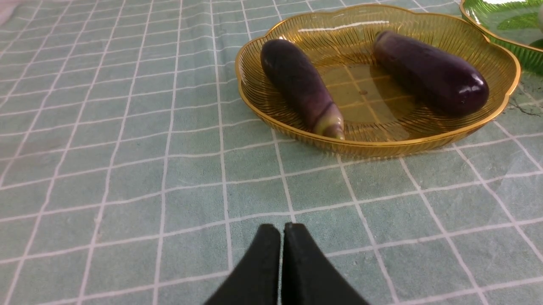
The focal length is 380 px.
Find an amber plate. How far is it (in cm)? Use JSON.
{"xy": [393, 127], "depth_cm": 33.7}
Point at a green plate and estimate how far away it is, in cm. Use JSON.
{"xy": [504, 18], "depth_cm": 46.6}
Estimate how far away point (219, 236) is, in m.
0.267
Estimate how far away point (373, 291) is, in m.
0.229
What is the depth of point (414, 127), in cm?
33.4
